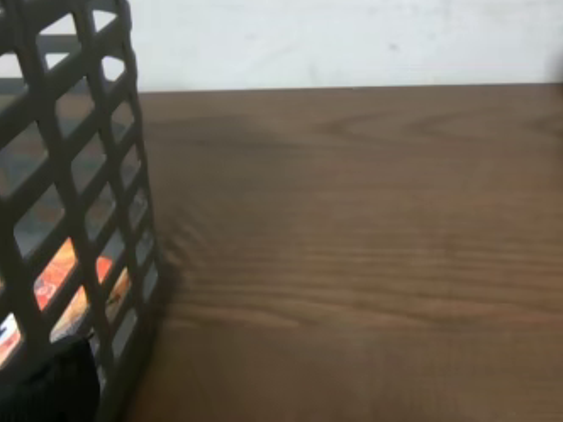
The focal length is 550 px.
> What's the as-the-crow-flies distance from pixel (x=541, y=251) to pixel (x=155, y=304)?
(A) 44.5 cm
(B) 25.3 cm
(B) 25.3 cm
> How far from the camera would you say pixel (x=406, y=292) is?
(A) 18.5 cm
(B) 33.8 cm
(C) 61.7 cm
(B) 33.8 cm
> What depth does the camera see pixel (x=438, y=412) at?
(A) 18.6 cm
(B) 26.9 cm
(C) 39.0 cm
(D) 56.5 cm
(B) 26.9 cm
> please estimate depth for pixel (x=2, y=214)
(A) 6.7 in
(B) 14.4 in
(A) 6.7 in
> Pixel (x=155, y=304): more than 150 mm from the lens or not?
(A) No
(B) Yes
(B) Yes
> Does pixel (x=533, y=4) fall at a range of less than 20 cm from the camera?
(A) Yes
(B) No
(B) No
